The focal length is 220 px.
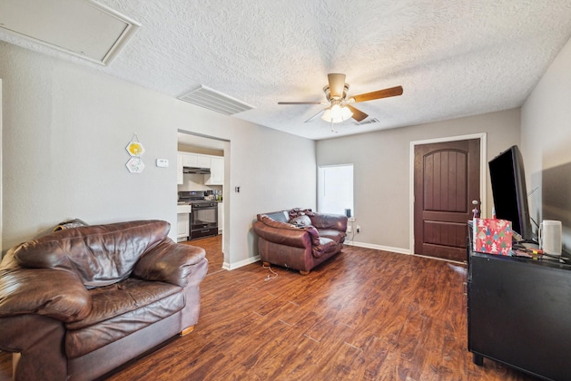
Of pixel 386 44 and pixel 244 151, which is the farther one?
pixel 244 151

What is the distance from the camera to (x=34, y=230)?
198 cm

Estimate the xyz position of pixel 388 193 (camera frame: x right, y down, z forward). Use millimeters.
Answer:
(2087, 63, 4508)

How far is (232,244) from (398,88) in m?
3.10

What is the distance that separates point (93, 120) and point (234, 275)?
2569 millimetres

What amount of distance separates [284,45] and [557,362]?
2836 millimetres

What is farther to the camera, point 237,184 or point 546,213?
point 237,184

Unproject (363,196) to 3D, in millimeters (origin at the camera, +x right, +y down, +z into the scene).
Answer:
(1694, 127, 4810)

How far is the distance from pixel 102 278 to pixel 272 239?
2131 mm

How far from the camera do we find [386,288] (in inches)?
112

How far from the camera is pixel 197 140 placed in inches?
200

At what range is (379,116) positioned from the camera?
3.68 meters

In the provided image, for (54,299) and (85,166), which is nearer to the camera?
(54,299)

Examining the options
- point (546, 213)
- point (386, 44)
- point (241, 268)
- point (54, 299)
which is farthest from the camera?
point (241, 268)

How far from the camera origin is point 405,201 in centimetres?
431

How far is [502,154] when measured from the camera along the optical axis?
1.89 meters

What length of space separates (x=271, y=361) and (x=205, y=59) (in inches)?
103

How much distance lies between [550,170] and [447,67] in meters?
1.38

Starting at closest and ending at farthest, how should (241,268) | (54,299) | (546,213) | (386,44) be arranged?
(54,299) → (386,44) → (546,213) → (241,268)

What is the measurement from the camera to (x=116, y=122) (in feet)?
8.03

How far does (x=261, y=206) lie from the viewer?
13.7ft

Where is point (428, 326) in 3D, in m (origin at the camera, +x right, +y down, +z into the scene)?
(1.34, 1.26, 2.07)

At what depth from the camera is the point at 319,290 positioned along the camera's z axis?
9.22 ft
